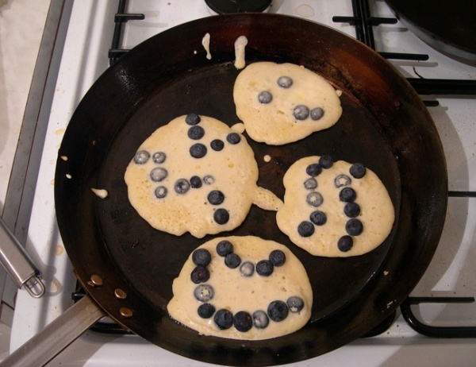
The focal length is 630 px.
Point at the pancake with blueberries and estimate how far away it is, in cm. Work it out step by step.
Position in the image: (196, 177)
Opposite edges: (126, 171), (282, 202)
Apparent size = √((282 − 126)² + (202 − 171)²) = 159 px
True size ≈ 12.2 cm
Distance from the camera = focal length × true size ÷ apparent size = 630 × 12.2 ÷ 159 = 48.3 cm
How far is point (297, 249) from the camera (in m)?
0.47
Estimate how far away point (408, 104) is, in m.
0.48
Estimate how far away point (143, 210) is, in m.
0.48
